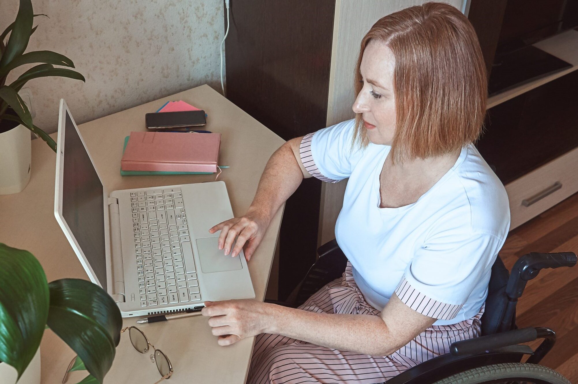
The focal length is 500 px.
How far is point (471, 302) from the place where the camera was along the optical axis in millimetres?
1163

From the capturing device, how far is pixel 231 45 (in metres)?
1.73

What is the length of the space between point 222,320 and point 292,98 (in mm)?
807

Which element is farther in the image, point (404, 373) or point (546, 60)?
point (546, 60)

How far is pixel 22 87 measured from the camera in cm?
139

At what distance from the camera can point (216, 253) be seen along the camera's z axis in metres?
1.12

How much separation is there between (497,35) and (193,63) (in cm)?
102

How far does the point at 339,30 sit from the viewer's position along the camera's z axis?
49.9 inches

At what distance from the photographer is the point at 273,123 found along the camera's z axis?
1.69 meters

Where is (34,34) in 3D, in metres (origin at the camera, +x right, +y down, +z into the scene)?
(-0.69, -0.42, 1.36)

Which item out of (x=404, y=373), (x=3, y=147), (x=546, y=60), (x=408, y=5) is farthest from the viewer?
(x=546, y=60)

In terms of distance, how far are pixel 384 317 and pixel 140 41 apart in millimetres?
1111

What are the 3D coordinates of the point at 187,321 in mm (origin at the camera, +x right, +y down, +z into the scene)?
(-199, 254, 989)

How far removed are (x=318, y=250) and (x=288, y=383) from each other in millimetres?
391

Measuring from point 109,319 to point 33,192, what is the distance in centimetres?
79

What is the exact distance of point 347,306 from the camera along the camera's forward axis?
4.14ft

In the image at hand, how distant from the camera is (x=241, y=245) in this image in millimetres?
1113

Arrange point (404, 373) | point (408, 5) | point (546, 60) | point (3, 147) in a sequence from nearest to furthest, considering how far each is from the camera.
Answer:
point (404, 373) < point (3, 147) < point (408, 5) < point (546, 60)

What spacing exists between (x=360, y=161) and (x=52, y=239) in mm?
748

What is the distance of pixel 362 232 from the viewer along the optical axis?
1.23 meters

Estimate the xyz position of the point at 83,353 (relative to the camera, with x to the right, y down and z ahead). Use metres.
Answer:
(-0.24, 0.18, 0.58)

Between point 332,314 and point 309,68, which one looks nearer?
point 332,314

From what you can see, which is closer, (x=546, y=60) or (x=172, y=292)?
(x=172, y=292)
